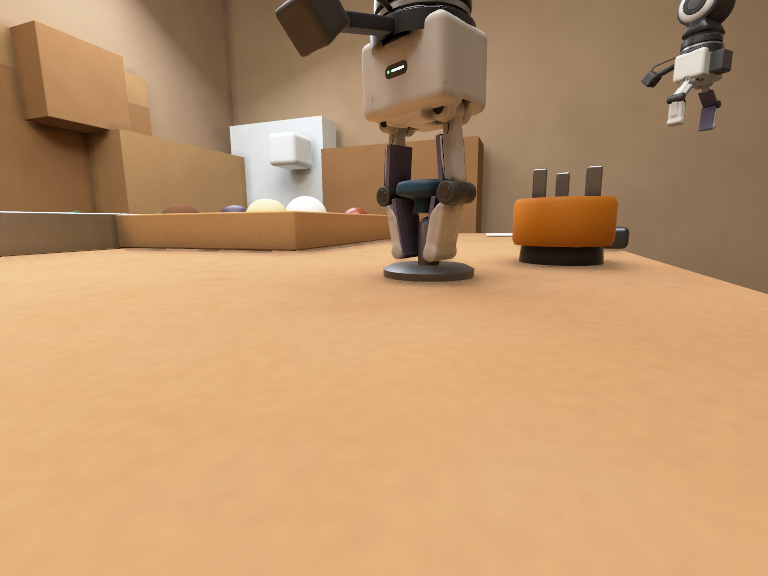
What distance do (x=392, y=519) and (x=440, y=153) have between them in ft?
0.75

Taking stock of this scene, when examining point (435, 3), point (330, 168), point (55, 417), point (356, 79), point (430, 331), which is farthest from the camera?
point (356, 79)

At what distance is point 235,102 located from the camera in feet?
8.90

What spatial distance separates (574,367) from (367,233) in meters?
0.70

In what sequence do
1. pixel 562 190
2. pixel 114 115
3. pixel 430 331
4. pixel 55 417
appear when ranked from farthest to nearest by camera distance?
1. pixel 114 115
2. pixel 562 190
3. pixel 430 331
4. pixel 55 417

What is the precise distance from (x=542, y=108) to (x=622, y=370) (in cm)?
233.6

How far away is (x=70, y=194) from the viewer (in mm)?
1760

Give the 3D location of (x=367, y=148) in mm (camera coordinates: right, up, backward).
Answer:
(-92, 780, -2149)

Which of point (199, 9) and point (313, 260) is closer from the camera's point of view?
point (313, 260)

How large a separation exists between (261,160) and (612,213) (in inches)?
97.00

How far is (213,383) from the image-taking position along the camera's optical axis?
3.87 inches

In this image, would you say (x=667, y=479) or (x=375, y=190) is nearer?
(x=667, y=479)

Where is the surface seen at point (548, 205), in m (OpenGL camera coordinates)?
(0.143, 0.072, -0.334)

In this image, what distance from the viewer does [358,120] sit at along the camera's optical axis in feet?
7.97

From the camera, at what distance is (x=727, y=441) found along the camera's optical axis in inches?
2.77

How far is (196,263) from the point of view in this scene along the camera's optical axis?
0.40 metres

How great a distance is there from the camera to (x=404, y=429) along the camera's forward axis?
2.97 inches

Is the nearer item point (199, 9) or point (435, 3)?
point (435, 3)

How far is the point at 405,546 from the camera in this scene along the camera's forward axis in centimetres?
4.8

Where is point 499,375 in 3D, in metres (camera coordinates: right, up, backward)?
(0.031, -0.023, -0.102)

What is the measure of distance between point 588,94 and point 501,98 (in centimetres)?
43.3

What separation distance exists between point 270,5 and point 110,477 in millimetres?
3159

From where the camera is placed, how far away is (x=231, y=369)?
0.11m
